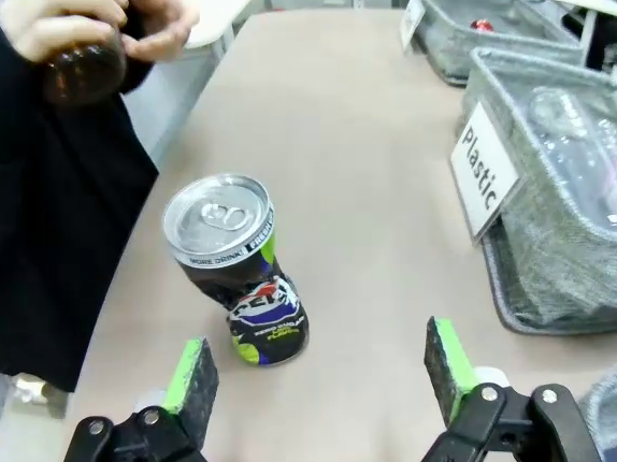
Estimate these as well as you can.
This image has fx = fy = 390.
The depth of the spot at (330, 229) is 342mm.
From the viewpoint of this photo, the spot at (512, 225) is 264mm away.
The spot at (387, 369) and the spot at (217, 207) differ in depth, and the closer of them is the spot at (217, 207).
